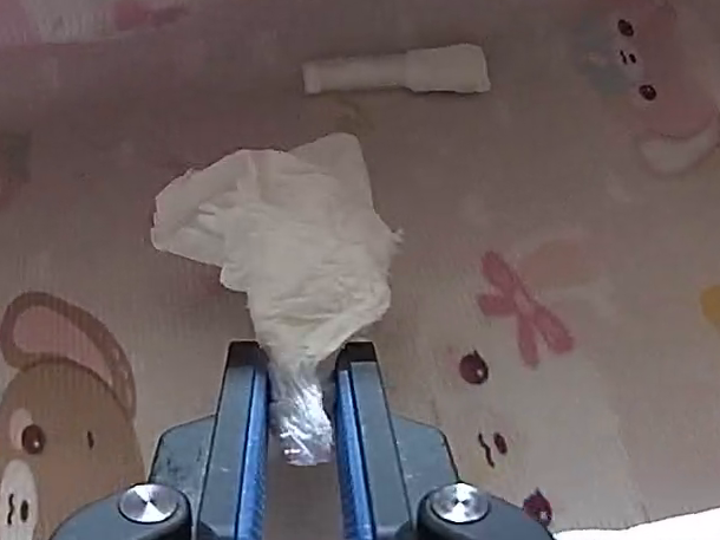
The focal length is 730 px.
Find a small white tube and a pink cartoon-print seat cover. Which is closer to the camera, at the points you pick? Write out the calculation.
Small white tube: at (398, 69), depth ≈ 20.6 cm
Pink cartoon-print seat cover: at (712, 287), depth ≈ 15.7 cm
Depths: 15.7 < 20.6
Closer to the camera: pink cartoon-print seat cover
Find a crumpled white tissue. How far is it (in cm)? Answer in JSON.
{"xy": [292, 241], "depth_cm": 13.9}
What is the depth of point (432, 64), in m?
0.21
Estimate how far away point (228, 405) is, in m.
0.10
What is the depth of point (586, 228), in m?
0.17
